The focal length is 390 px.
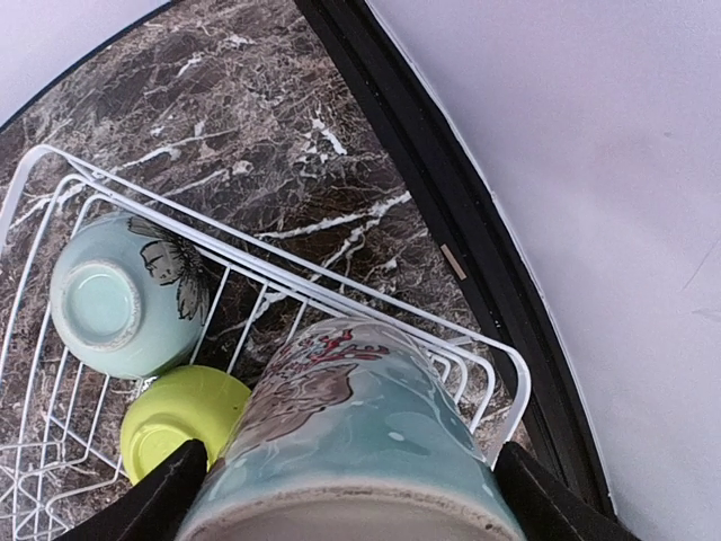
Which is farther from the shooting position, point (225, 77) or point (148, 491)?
point (225, 77)

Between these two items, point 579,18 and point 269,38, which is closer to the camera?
point 579,18

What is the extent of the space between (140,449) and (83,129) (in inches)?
11.62

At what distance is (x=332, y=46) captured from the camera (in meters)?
0.30

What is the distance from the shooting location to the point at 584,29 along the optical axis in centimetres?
13.2

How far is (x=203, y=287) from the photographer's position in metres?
0.25

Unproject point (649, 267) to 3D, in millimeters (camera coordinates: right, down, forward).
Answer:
(160, -2, 164)

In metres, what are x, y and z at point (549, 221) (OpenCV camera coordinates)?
(0.142, -0.036, 0.249)

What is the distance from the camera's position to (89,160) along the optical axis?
0.29 metres

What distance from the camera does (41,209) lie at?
28.9cm

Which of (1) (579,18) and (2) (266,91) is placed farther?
(2) (266,91)

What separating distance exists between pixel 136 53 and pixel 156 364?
0.30 meters

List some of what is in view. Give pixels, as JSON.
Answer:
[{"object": "mug", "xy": [349, 441]}]

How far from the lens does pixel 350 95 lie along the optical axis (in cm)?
28.5

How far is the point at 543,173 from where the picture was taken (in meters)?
0.23

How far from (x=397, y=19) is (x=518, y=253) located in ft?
0.78

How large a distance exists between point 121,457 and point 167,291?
177 millimetres

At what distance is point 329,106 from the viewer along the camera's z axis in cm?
28.5
